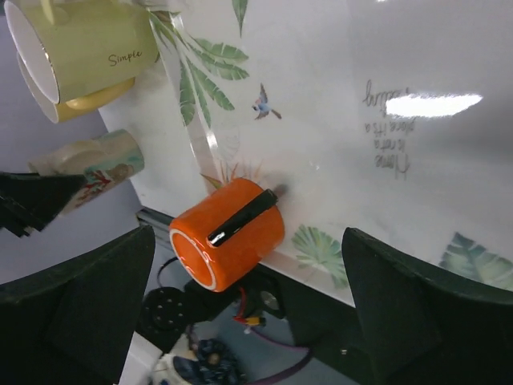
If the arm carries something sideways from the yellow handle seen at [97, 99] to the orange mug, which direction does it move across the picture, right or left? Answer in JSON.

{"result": "right"}

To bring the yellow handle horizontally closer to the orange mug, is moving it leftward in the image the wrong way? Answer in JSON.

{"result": "yes"}

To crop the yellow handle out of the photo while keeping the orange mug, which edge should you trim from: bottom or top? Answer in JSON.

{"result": "top"}

